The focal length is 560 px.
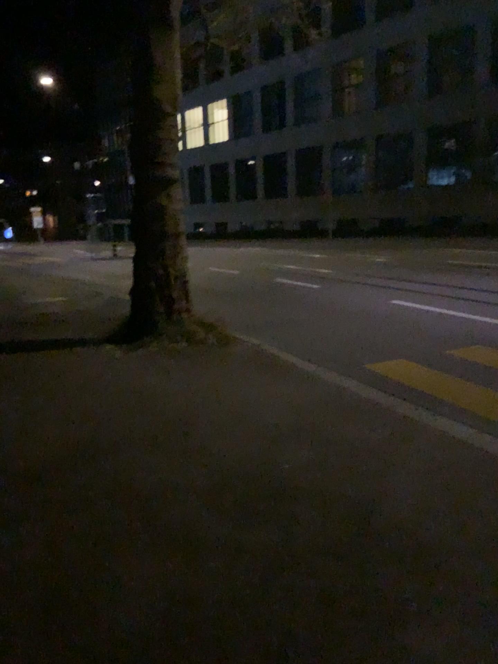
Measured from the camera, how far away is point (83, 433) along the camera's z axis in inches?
161

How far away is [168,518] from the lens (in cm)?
289

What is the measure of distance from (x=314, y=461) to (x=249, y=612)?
1501 mm

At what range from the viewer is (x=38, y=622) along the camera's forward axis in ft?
7.03

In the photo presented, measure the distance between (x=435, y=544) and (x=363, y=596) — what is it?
0.56 m

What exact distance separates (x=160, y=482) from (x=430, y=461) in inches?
68.1

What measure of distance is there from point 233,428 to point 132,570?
1.81 m

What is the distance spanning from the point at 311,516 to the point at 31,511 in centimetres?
151

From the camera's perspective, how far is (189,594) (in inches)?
90.8

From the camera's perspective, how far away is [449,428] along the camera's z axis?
13.8ft

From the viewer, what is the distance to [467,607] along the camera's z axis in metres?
2.22

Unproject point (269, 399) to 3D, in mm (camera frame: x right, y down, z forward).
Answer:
(190, 651, 4840)

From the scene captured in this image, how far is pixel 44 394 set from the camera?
196 inches

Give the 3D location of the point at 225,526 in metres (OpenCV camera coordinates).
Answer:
(-0.11, 1.03, 2.82)

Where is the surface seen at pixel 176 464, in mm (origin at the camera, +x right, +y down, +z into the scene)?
(-459, 895, 3562)

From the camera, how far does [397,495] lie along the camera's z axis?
10.3 feet

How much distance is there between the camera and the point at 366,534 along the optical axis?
275 centimetres
